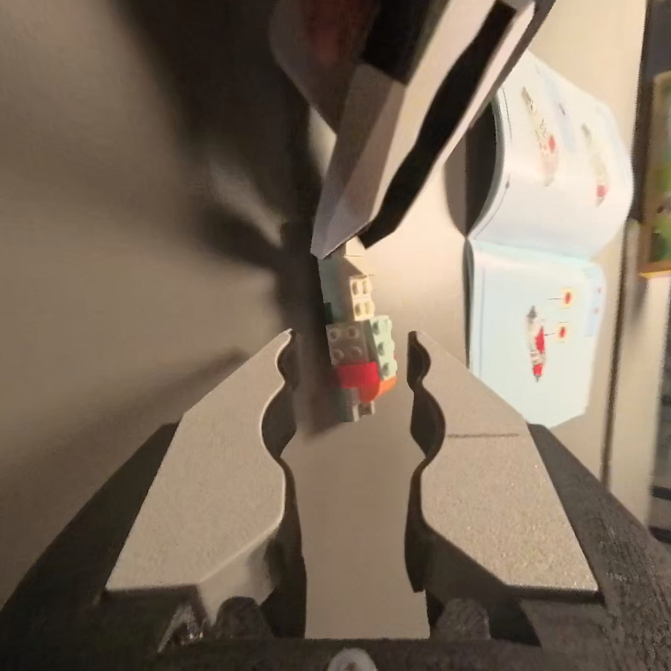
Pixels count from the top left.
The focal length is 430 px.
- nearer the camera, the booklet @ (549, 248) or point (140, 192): point (140, 192)
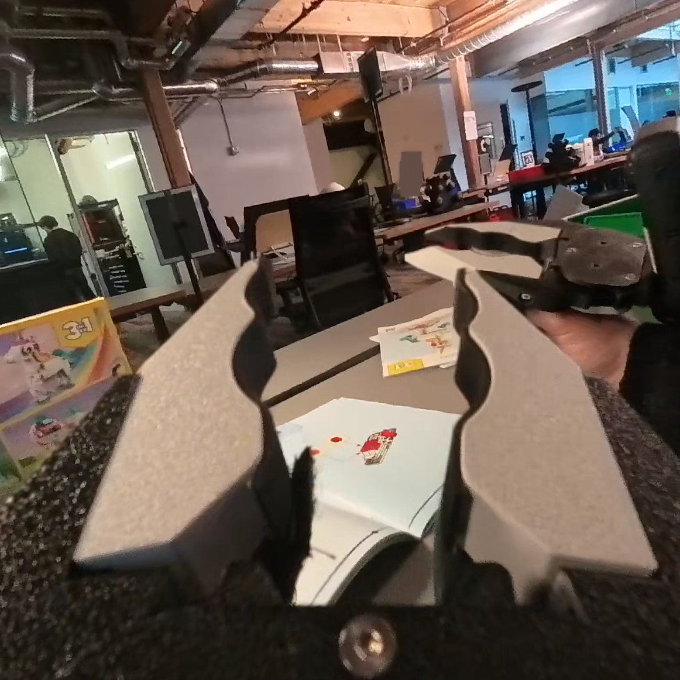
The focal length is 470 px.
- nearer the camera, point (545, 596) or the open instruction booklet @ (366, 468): point (545, 596)
